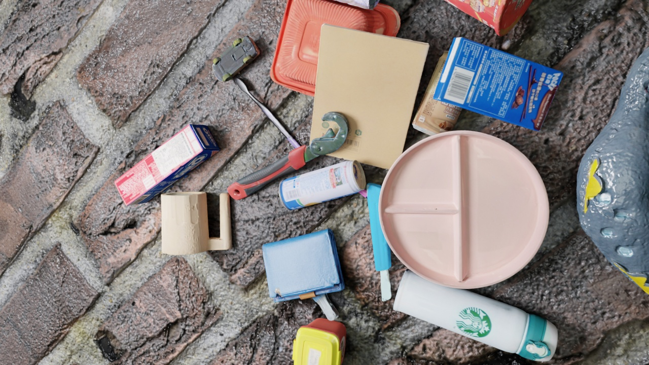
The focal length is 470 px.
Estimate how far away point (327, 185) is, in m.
0.723
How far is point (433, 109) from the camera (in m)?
0.640
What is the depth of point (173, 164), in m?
0.825
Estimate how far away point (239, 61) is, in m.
0.775
